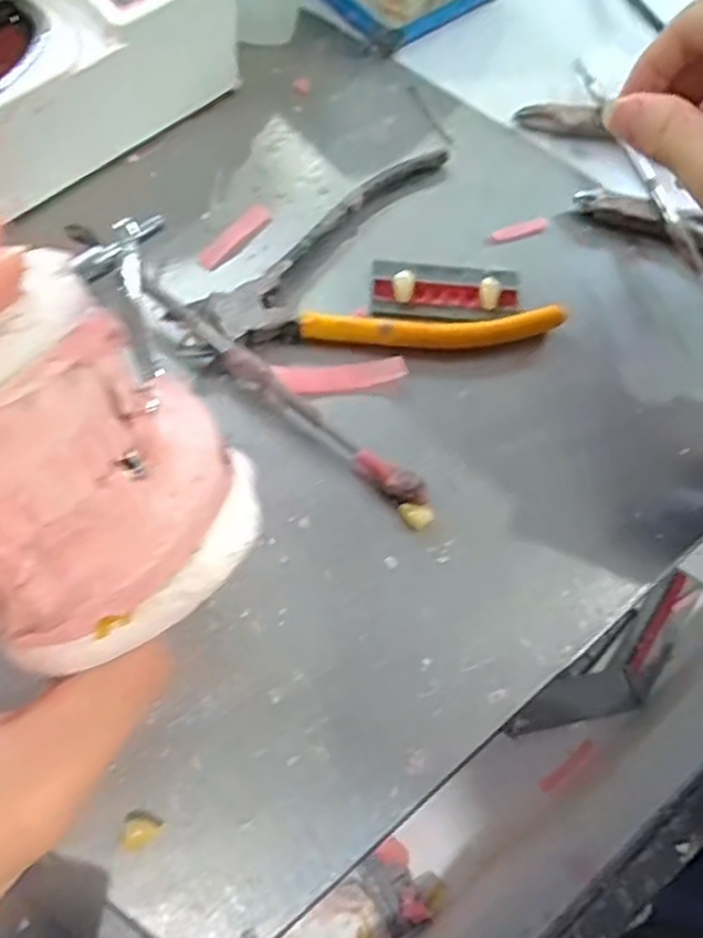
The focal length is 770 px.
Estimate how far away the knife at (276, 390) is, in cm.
28.4
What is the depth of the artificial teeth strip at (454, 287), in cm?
31.0
